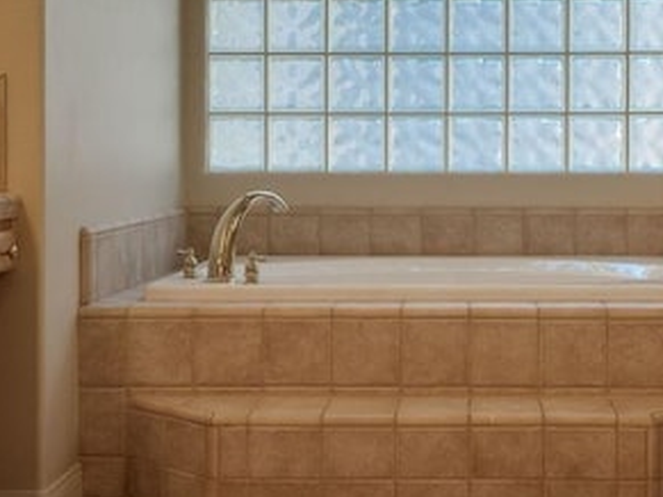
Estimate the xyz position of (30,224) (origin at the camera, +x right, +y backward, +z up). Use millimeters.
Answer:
(-641, -2794, 53)

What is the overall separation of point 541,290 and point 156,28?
4.50 ft

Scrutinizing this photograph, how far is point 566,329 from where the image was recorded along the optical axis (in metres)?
2.95

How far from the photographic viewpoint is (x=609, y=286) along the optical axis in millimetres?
3102

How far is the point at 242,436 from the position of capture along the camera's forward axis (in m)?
2.84

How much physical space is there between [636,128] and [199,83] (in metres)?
1.36

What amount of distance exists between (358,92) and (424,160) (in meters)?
0.29

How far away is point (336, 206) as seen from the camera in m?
3.94

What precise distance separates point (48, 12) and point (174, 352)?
32.8 inches

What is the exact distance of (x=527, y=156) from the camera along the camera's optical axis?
12.8 feet

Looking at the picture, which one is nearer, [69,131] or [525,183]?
[69,131]

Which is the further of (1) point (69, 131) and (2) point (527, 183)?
(2) point (527, 183)

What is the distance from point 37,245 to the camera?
2.80 metres

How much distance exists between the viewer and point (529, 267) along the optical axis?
363cm

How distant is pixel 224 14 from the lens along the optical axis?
3.95m

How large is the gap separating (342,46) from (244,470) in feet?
5.09

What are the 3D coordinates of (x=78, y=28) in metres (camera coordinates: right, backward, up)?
(-0.58, -2.98, 0.51)

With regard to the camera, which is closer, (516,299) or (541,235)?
(516,299)

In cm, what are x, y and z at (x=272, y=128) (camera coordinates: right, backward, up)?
(-18, -397, 37)

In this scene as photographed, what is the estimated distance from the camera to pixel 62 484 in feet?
9.64

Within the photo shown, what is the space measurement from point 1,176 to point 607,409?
1.41m
